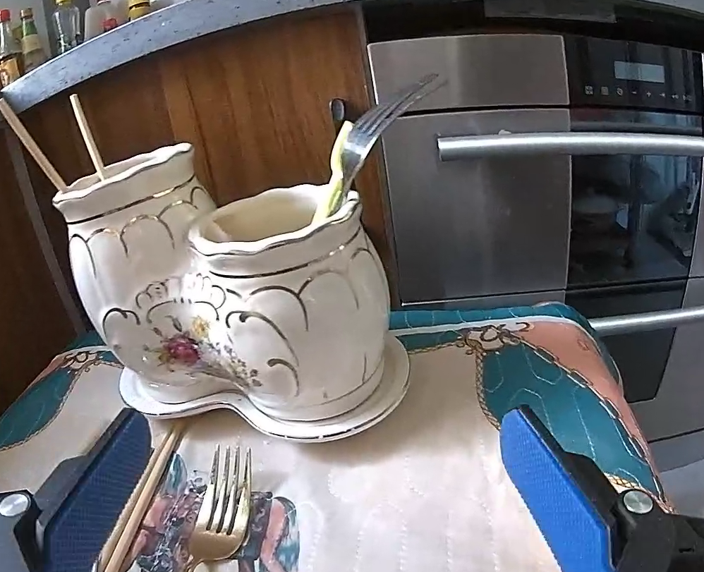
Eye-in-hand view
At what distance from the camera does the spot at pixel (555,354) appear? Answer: 248 millimeters.
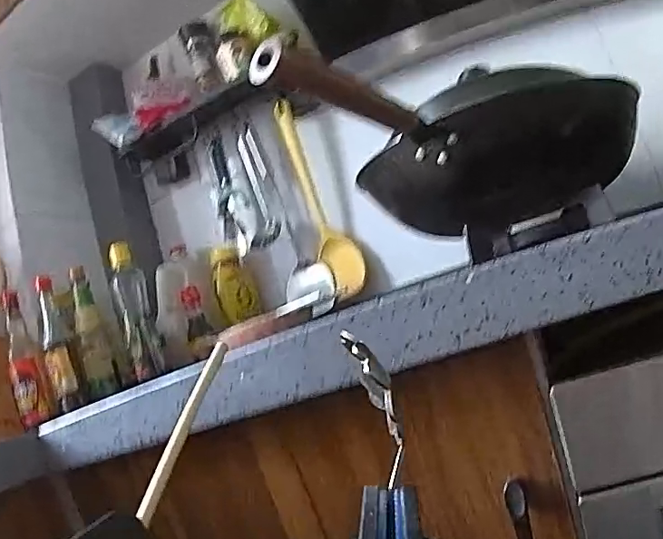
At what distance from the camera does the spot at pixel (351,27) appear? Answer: 875 millimeters.
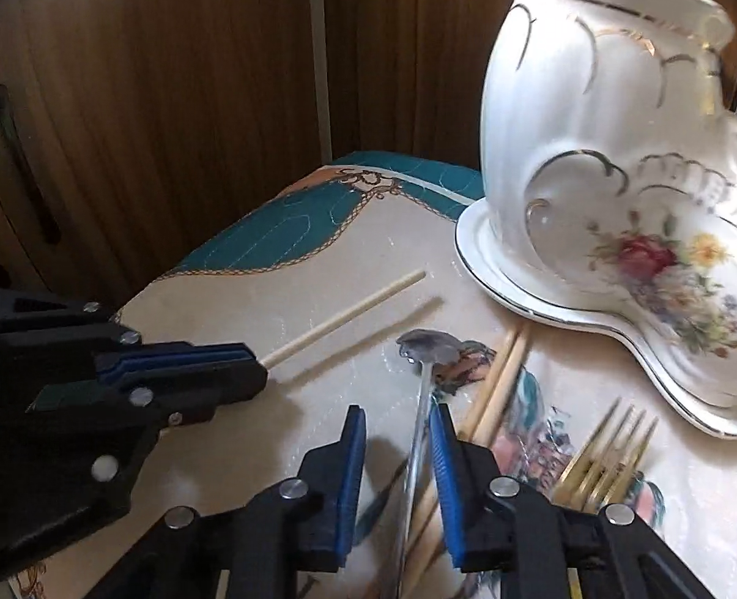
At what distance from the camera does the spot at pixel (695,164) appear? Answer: 75 millimeters.
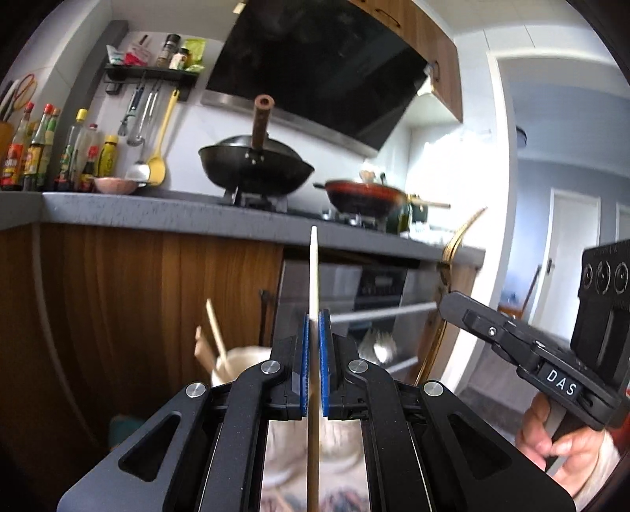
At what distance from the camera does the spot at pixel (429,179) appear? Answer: 1256 millimeters.
